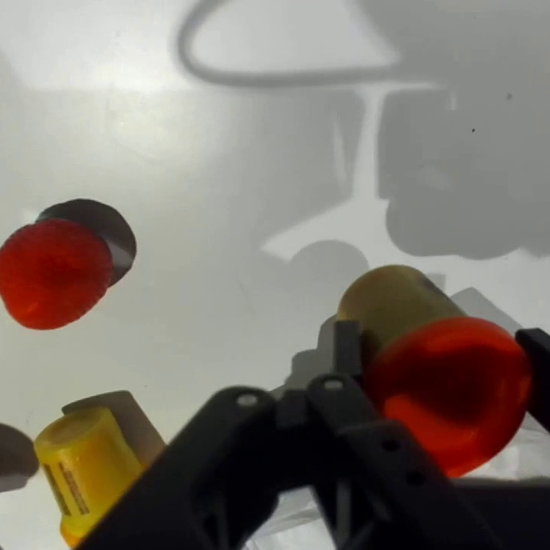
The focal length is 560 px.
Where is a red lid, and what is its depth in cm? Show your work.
Location: (447, 380)
Edges: (404, 336), (512, 436)
Size in the image = sqrt((512 - 404)^2 + (436 - 336)^2) = 147 px
Physical size ≈ 4.2 cm
Depth = focal length * physical size / size in the image = 560 * 4.2 / 147 = 16.0 cm
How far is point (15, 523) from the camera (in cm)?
33.6
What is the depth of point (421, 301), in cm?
16.8
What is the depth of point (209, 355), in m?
0.287
